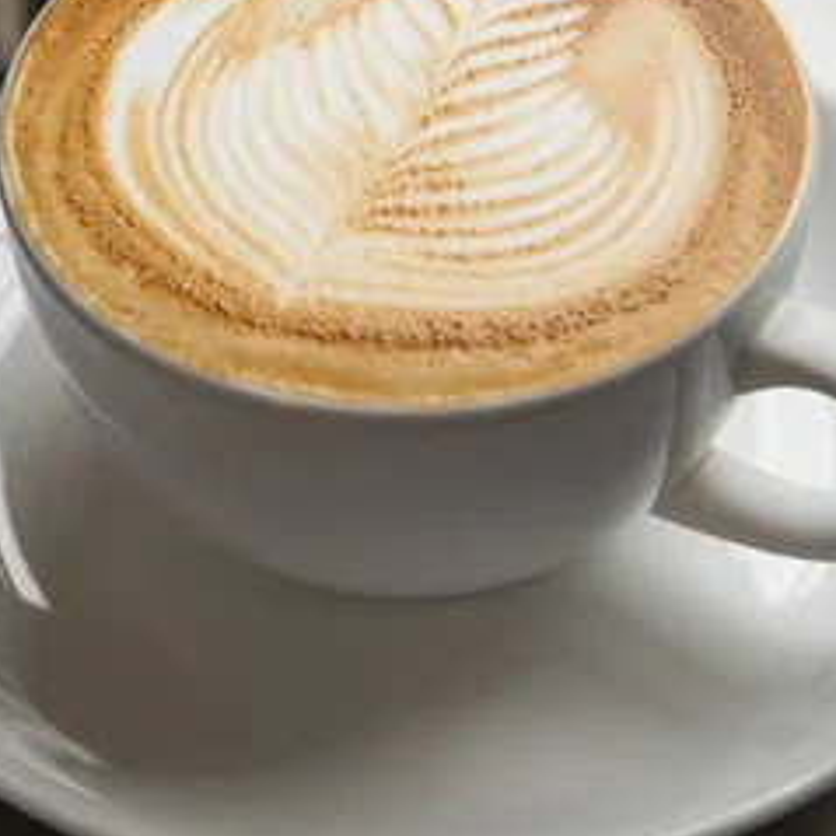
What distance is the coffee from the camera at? 17.4 inches.
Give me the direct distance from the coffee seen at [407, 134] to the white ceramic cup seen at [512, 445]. 2.1 inches.
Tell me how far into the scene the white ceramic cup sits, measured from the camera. 16.0 inches.
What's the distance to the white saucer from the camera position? 16.9 inches.
